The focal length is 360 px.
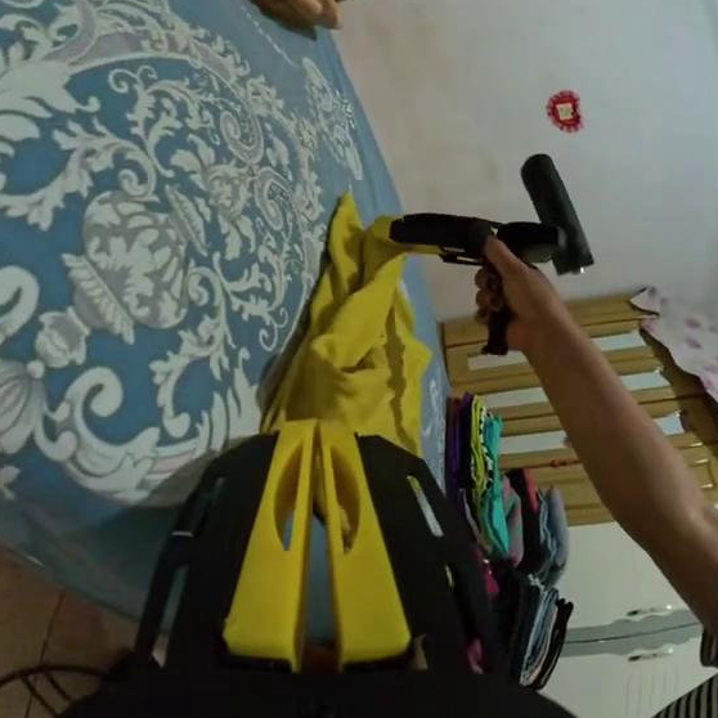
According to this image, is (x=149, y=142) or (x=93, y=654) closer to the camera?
(x=149, y=142)

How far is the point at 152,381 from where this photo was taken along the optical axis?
8.11 inches

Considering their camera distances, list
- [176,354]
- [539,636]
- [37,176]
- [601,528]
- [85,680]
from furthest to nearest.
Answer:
1. [601,528]
2. [539,636]
3. [85,680]
4. [176,354]
5. [37,176]

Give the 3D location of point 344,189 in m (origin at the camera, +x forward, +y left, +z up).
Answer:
(0.770, 0.026, 0.374)

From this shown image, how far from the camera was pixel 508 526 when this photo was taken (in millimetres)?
1810

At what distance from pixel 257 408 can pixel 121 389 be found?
0.488ft

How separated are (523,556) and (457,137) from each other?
326.6cm

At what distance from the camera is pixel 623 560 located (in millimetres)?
1826

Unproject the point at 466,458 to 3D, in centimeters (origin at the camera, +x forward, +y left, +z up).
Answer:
(142.7, -45.0, -39.5)

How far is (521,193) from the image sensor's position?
10.219 ft

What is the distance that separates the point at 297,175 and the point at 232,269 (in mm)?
302

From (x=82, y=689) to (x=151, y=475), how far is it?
1.00 m

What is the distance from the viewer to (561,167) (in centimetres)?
287.7

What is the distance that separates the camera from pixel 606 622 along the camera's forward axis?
158.3 cm

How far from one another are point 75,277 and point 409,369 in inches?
30.65

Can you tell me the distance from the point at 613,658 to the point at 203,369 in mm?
2692

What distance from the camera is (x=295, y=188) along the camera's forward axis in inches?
20.67

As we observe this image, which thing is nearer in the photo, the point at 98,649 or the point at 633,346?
the point at 98,649

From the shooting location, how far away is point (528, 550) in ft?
5.71

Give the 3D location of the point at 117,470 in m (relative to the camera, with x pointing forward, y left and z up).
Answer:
(0.171, 0.138, -0.058)

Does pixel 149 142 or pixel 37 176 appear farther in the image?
pixel 149 142

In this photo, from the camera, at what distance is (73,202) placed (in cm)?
17.2

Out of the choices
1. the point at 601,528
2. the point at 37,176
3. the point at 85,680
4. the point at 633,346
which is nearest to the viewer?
the point at 37,176
